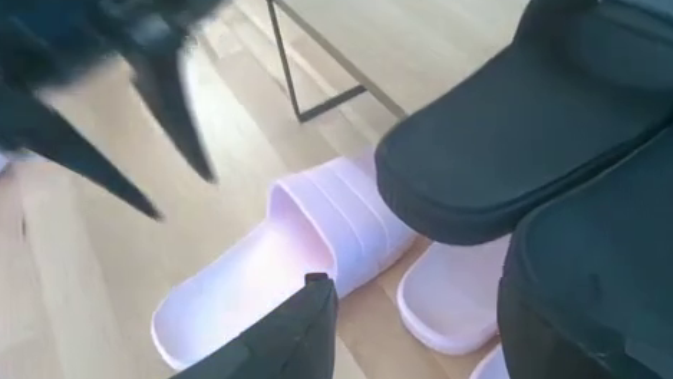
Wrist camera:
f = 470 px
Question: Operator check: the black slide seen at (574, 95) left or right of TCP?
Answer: Right.

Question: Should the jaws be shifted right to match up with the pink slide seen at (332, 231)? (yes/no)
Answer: No.

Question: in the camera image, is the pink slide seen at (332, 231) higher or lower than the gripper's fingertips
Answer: Higher.

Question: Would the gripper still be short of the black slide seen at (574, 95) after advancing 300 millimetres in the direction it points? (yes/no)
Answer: No.

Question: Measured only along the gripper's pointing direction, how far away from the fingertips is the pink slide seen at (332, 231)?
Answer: 24.5 centimetres.

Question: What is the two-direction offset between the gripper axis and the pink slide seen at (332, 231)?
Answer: 4.9 centimetres left; 7.8 centimetres down.

